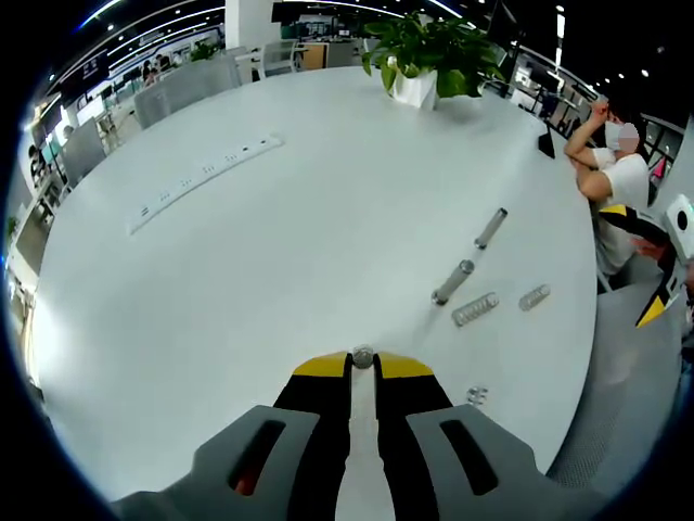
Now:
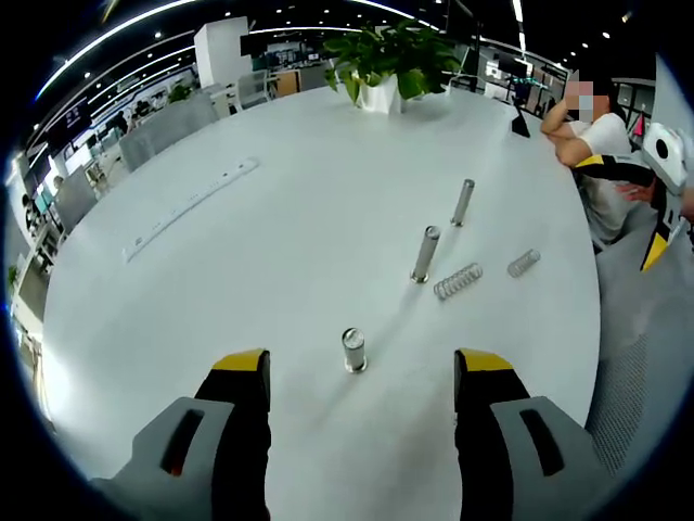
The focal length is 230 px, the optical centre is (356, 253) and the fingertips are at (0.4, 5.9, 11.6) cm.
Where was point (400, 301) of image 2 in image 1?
[419, 320]
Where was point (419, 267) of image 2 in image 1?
[442, 290]
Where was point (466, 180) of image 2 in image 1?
[500, 209]
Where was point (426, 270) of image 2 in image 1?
[449, 295]
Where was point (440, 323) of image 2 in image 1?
[452, 349]
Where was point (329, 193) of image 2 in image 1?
[356, 190]
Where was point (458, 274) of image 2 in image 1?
[476, 301]
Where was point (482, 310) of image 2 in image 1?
[490, 341]
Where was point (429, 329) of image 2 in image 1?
[440, 353]
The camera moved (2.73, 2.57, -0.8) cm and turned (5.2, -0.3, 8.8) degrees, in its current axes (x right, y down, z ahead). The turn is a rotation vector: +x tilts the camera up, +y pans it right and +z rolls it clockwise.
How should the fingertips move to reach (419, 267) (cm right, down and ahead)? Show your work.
Same point in image 1: (442, 290)
Lens distortion: too large to triangulate
Depth by eye ≈ 18.8 cm
Right of the camera ≈ 5.3 cm
Down from the camera ≈ 1.2 cm
Offset = (right, down, depth) - fingertips = (5.3, 1.2, 18.8) - (0.4, 5.9, 11.6) = (4.9, -4.7, 7.2) cm
Between the fingers? no
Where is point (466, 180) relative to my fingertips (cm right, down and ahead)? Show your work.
Same point in image 1: (500, 209)
Lens distortion: too large to triangulate
Depth by eye ≈ 20.9 cm
Right of the camera ≈ 11.3 cm
Down from the camera ≈ -7.5 cm
Offset = (right, down, depth) - fingertips = (11.3, -7.5, 20.9) - (0.4, 5.9, 11.6) = (10.9, -13.4, 9.3) cm
Between the fingers? no
